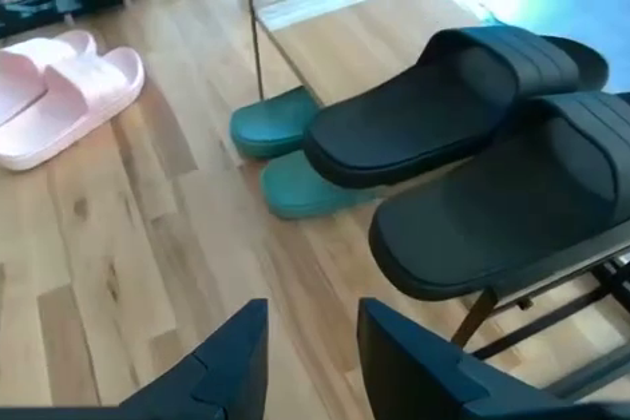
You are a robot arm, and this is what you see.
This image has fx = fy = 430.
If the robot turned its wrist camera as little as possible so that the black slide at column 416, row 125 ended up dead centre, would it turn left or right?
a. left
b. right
b. right
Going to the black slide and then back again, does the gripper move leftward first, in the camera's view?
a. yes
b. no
b. no
